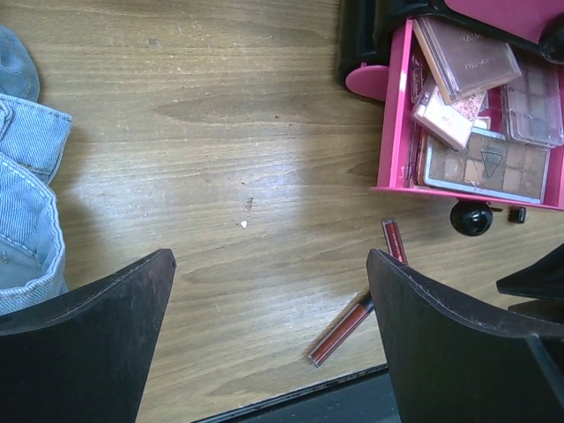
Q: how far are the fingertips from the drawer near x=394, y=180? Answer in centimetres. ~12.8 centimetres.
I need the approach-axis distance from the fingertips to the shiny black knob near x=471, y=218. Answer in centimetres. ~8.7 centimetres.
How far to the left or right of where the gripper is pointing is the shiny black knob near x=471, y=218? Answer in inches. 5.9 inches right.
